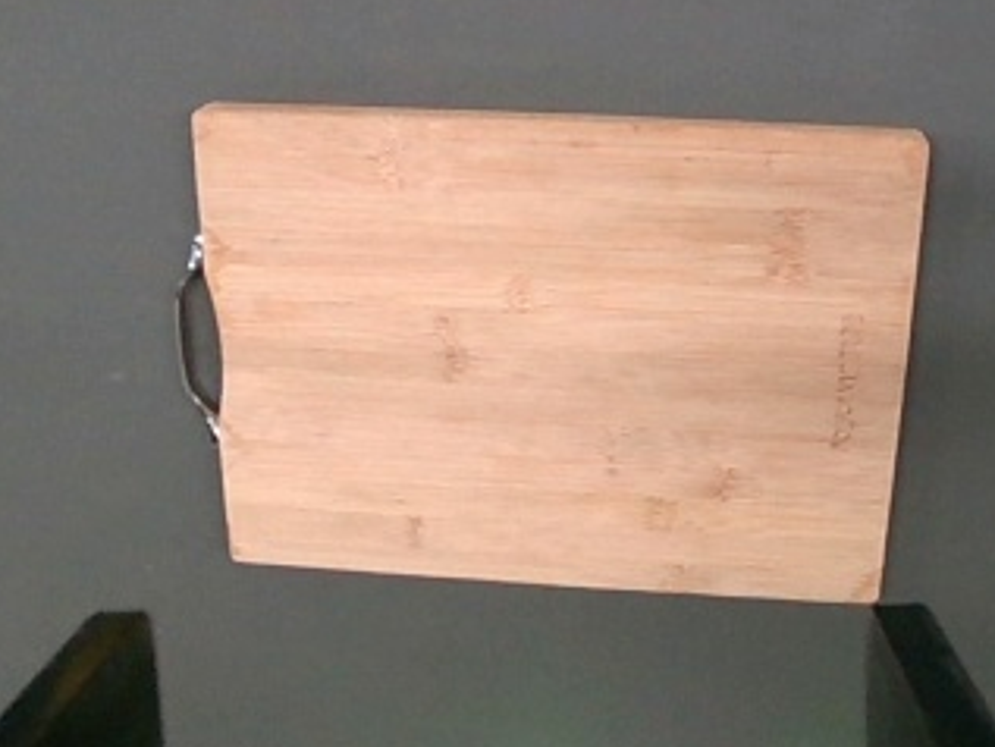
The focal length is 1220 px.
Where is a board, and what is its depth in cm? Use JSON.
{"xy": [538, 346], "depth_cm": 57.2}
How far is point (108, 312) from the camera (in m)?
0.595
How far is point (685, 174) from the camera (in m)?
0.541
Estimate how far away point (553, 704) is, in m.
0.644
